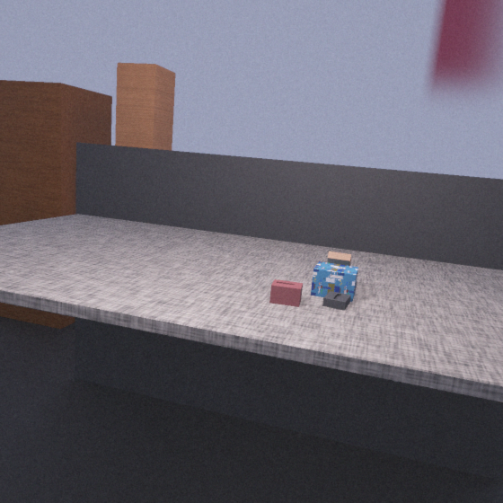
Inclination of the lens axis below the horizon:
12°
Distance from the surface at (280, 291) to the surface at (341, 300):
13.9 centimeters
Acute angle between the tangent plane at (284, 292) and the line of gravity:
1°
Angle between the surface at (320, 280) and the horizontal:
90°
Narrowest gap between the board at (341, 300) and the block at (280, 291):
5.1 centimeters
